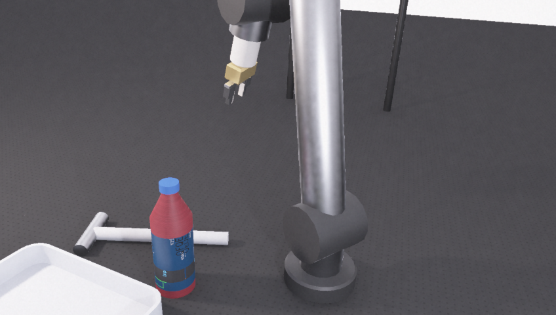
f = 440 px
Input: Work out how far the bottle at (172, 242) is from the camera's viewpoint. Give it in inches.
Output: 26.4 inches
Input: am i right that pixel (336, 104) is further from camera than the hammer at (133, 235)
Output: no
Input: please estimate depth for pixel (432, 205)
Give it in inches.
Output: 40.4 inches
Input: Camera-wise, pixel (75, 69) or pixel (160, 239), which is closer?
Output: pixel (160, 239)
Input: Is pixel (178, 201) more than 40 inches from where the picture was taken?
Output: no
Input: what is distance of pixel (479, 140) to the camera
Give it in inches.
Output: 56.0 inches
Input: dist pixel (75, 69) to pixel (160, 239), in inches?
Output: 63.0 inches
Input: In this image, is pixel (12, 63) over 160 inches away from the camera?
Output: no
